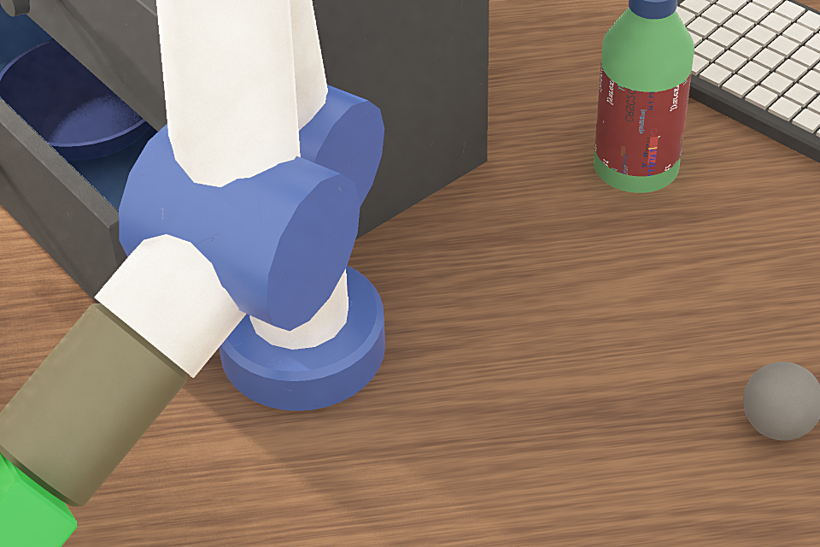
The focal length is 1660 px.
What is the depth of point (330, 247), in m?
0.770
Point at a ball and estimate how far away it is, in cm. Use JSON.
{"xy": [782, 401], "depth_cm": 92.8}
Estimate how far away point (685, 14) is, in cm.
120.9
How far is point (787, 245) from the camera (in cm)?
106.8
